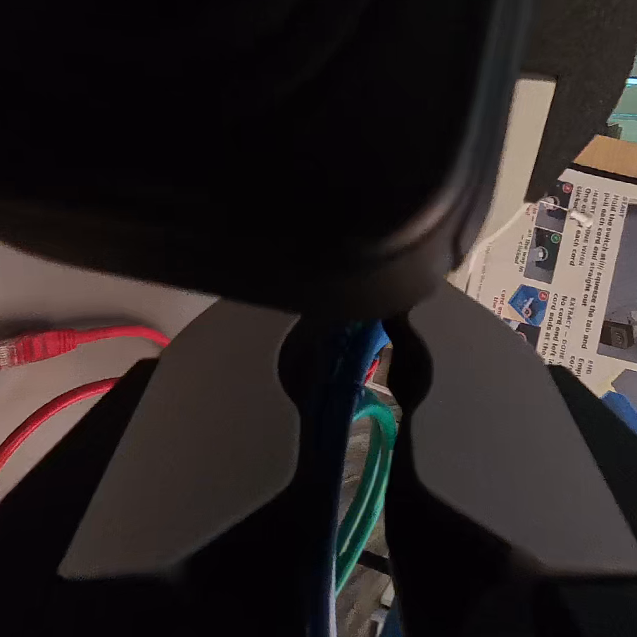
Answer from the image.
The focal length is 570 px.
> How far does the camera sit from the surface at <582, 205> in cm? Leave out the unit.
43
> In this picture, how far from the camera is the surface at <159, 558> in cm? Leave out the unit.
7
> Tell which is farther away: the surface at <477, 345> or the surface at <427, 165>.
surface at <477, 345>
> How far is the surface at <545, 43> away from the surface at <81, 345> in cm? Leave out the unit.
26
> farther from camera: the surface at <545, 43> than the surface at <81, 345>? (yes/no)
no
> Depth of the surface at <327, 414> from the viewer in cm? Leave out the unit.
12
